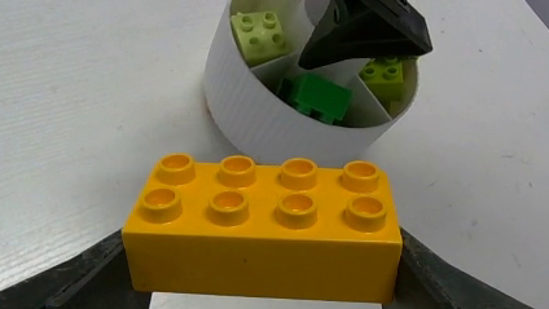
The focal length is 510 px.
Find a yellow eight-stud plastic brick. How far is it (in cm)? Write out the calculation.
Pixel: (262, 238)
Edges: (129, 220), (399, 233)
Span in pixels = √((399 − 129)² + (233 − 220)²) = 270 px
Physical span ≈ 6.2 cm
Depth = focal length × physical span ÷ span in pixels = 510 × 6.2 ÷ 270 = 11.7 cm
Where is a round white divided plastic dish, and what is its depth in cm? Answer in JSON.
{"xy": [231, 83], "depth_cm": 33.8}
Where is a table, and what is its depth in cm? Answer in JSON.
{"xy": [35, 57], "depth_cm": 37.1}
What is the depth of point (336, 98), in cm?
31.5
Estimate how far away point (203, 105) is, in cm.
40.9
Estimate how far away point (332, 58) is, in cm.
29.8
